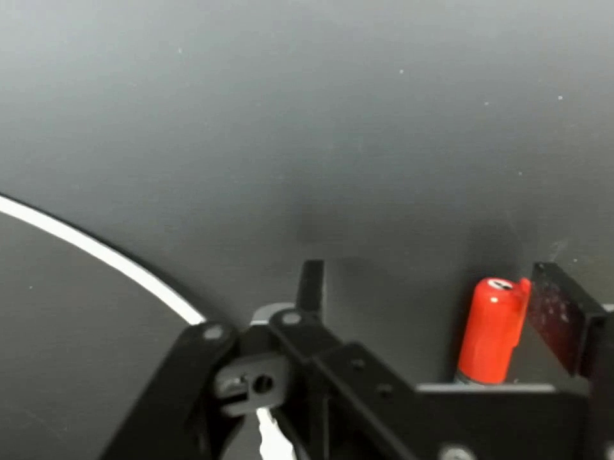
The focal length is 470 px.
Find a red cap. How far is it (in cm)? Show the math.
Location: (500, 296)
Edge pixels: (467, 322), (520, 334)
Size in pixels = √((520 - 467)² + (334 - 322)²) = 54 px
Physical size ≈ 1.9 cm
Depth = focal length · physical size / size in pixels = 470 · 1.9 / 54 = 16.5 cm
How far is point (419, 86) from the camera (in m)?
0.157
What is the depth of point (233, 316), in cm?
18.2
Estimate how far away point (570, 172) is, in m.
0.167
